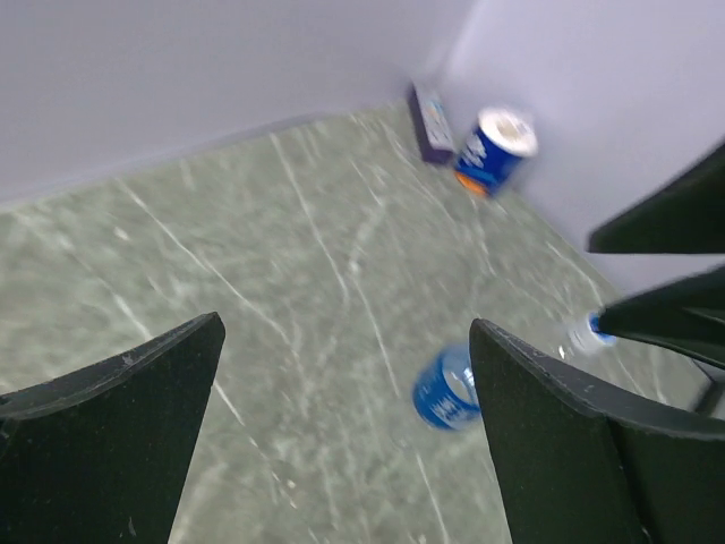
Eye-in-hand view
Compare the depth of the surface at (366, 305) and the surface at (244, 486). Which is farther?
surface at (366, 305)
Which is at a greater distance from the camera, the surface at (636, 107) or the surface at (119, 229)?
surface at (636, 107)
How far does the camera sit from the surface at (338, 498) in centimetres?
44
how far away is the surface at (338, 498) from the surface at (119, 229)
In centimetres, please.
41
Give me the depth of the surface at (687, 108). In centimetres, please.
59
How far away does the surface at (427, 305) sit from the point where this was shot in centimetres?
60
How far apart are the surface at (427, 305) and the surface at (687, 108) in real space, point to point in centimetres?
44
